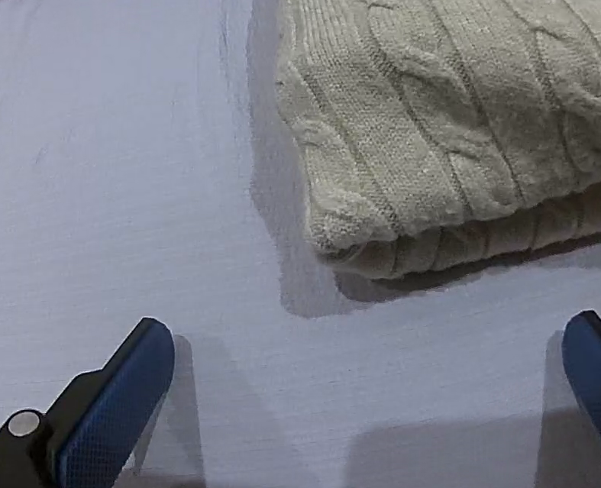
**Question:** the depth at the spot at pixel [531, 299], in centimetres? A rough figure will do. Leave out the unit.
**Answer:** 11

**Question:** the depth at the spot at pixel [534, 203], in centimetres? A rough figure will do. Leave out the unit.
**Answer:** 10

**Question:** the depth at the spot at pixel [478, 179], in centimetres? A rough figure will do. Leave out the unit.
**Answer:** 9

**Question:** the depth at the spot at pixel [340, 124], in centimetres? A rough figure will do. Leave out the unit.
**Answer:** 10

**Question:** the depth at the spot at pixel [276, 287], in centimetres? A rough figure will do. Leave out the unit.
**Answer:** 12

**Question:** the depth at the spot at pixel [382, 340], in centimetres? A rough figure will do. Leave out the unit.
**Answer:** 11

